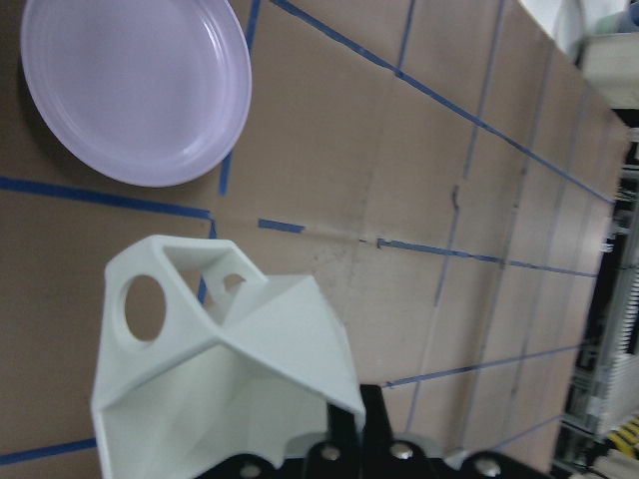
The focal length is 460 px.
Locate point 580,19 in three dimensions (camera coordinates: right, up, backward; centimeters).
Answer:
(61.6, 52.7, -110.2)

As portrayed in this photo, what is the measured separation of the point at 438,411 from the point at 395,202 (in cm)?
48.7

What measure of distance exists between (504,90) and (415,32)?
293 mm

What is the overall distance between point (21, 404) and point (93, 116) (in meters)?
0.257

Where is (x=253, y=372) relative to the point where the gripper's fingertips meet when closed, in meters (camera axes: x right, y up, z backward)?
(-0.042, 0.001, -0.037)

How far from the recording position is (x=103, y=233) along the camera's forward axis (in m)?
0.417

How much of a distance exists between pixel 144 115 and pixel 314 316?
325mm

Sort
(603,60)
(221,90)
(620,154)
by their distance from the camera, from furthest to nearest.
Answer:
(620,154) > (603,60) > (221,90)

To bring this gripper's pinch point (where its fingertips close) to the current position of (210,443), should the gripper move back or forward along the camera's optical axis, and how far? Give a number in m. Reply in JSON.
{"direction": "forward", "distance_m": 0.022}

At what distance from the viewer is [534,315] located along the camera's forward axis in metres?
1.201

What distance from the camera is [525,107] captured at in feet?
3.065

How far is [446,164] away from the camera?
779 mm

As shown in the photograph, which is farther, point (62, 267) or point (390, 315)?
point (390, 315)

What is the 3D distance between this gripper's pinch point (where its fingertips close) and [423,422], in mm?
823

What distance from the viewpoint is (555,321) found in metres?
1.330

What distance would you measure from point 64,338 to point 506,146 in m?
0.820

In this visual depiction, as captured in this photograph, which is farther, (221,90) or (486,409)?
(486,409)

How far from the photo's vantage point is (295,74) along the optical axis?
0.527 meters

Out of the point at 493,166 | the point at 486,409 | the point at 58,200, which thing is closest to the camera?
the point at 58,200

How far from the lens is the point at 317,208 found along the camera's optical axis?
0.593 m

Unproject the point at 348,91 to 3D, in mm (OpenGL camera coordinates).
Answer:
(32, 188, -589)

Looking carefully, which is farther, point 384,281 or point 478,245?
point 478,245

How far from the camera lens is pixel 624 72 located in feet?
3.901

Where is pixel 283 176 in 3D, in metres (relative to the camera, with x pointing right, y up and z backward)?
(-0.048, 0.074, -0.544)

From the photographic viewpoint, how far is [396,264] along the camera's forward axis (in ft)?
2.422

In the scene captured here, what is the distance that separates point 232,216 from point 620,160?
1413mm

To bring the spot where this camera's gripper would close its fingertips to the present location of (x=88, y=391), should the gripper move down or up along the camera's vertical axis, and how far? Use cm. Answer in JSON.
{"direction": "down", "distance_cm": 8.7}
